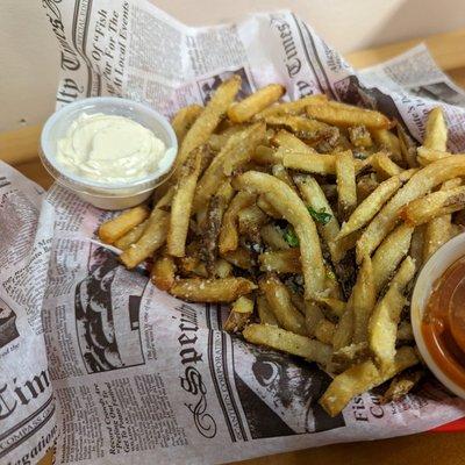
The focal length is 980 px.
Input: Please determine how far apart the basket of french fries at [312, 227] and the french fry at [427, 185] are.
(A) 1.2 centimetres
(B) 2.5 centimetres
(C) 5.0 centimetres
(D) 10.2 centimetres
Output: C
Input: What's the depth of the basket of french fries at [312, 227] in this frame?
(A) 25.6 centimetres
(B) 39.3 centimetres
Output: B
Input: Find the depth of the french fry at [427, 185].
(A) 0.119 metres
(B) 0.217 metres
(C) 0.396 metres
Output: C
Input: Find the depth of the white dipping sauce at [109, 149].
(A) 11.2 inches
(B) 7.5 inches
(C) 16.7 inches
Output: C
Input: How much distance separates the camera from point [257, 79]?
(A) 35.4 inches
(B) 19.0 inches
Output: B
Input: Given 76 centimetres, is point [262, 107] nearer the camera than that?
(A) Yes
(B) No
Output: A
